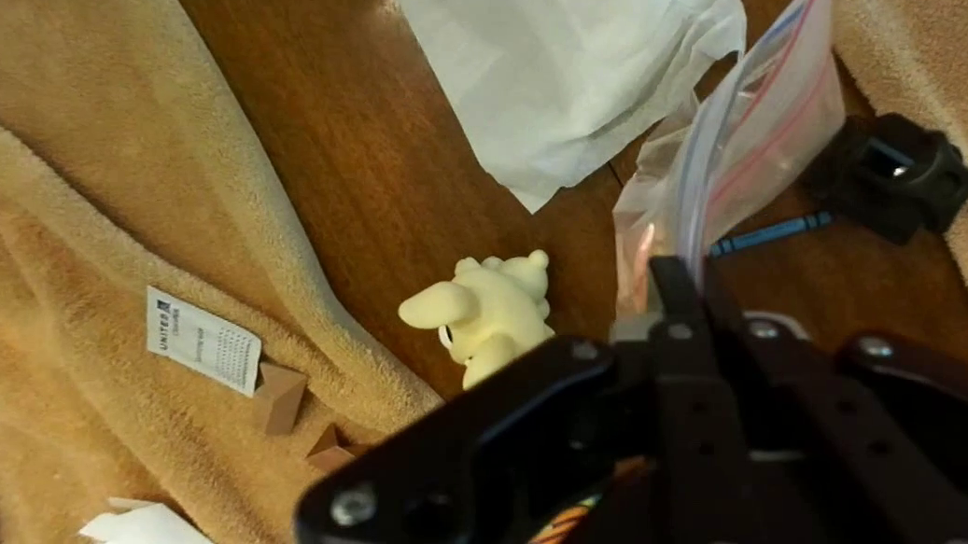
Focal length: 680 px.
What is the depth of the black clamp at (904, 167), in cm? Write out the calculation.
True size ≈ 5.6 cm
Endpoints: (861, 223), (935, 130)
Size in the image = √((935 − 861)² + (223 − 130)²) = 119 px
Depth = focal length × true size / size in the image = 680 × 5.6 / 119 = 32.0 cm
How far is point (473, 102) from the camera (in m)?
0.419
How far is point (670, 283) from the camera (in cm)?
15.0
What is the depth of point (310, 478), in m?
0.454
